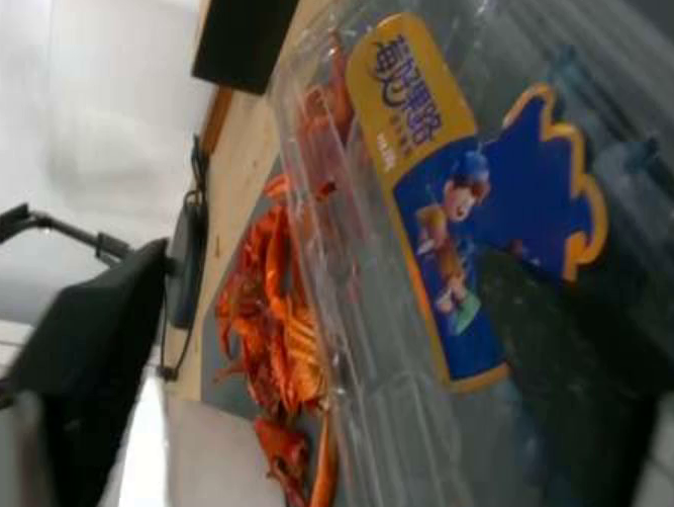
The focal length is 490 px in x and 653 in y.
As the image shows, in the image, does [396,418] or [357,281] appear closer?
[396,418]

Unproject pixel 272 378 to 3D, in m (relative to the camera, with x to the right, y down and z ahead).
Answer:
(-0.044, 0.065, 0.332)

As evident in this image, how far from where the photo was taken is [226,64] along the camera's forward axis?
0.48 meters

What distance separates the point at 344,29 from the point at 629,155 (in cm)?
23.0

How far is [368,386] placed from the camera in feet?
0.88

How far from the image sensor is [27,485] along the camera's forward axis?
67mm

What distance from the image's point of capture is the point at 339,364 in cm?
28.7

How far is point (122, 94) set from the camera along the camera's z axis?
0.64m

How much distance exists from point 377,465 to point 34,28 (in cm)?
60.8

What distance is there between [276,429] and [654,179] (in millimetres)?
236

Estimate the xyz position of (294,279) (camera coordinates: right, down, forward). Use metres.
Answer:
(-0.027, 0.013, 0.307)

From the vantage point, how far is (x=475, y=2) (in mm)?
230

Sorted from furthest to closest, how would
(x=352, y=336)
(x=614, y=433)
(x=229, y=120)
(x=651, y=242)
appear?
(x=229, y=120) → (x=352, y=336) → (x=651, y=242) → (x=614, y=433)

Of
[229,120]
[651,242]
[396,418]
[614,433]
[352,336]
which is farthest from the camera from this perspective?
[229,120]

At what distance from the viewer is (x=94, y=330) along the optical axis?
3.50 inches

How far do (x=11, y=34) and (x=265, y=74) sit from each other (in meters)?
0.36

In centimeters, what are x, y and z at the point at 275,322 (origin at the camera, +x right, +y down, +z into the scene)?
(-4.2, 3.5, 33.0)

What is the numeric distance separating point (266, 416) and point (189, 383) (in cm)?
34.7

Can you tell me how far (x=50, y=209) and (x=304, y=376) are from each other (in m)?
0.73

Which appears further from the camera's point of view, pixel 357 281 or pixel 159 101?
pixel 159 101

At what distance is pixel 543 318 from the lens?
4.32 inches

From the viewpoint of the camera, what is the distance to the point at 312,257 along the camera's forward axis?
0.30 m

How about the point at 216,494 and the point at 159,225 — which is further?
the point at 159,225
